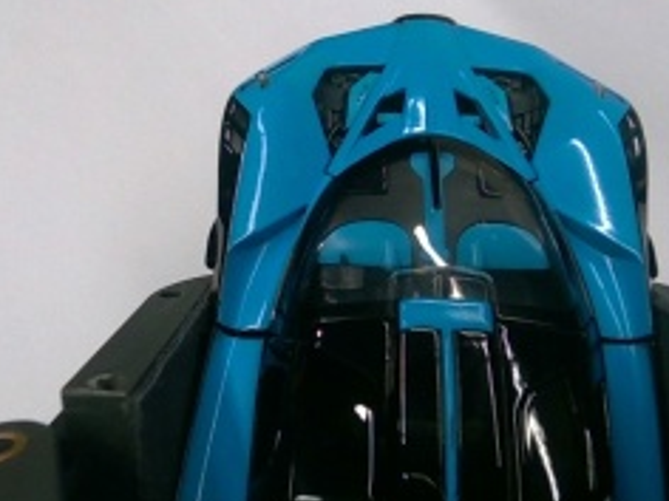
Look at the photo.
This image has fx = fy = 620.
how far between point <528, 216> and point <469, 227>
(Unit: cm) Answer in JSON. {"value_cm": 0.8}
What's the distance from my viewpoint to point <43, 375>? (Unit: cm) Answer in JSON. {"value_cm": 15.4}
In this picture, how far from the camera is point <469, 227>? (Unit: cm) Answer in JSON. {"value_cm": 7.7}
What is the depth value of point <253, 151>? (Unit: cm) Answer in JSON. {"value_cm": 8.0}
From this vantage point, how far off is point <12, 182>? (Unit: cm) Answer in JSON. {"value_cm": 17.9}
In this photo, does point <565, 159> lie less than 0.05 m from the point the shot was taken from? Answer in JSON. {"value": false}
